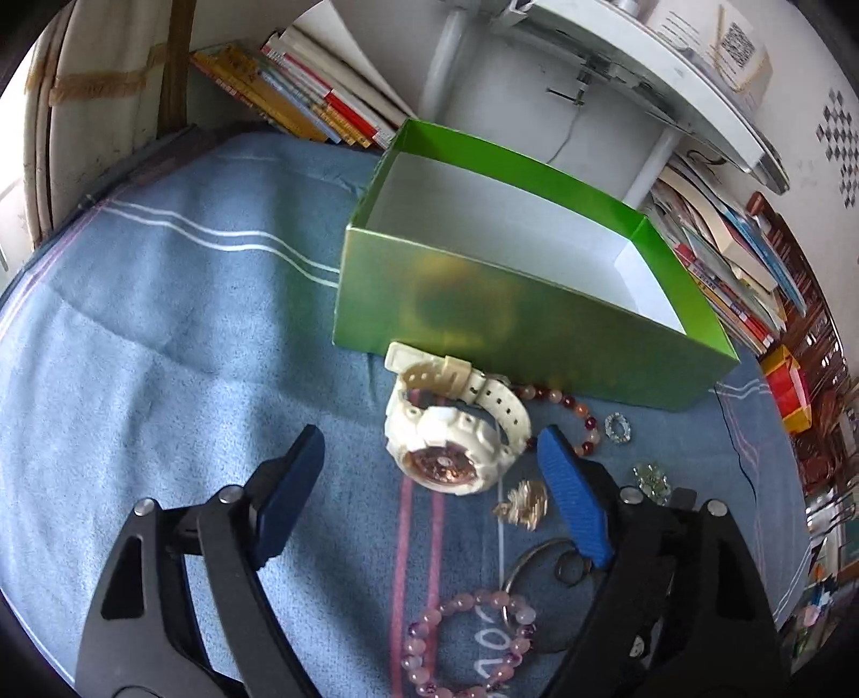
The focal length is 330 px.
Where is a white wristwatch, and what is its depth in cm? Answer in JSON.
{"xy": [451, 451], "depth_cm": 11.3}
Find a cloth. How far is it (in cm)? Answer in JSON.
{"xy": [168, 355], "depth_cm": 13.0}
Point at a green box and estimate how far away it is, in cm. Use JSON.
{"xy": [451, 209], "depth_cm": 28.4}
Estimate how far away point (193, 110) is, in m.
0.250
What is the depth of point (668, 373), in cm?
17.0
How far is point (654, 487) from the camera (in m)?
0.157
